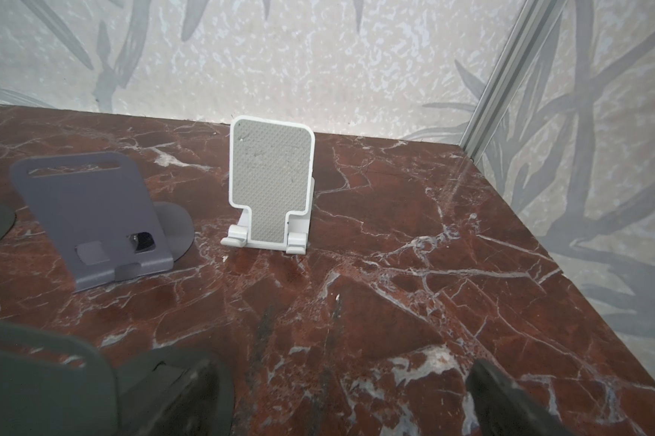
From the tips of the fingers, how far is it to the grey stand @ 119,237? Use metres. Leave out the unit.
0.175

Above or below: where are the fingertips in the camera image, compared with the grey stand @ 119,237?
below

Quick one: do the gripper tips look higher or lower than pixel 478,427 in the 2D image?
higher

